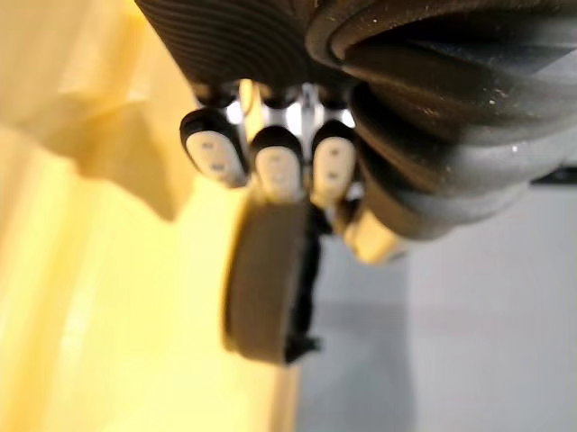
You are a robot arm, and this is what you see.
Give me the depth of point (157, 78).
about 9.5 centimetres
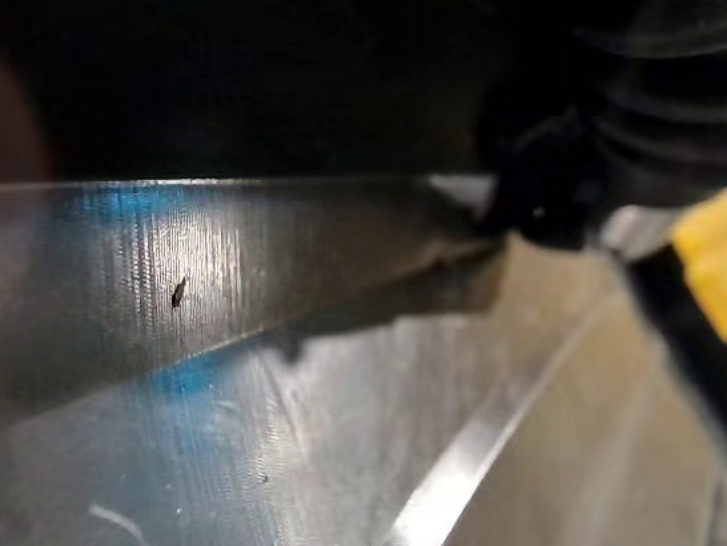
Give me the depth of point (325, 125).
about 6.8 centimetres
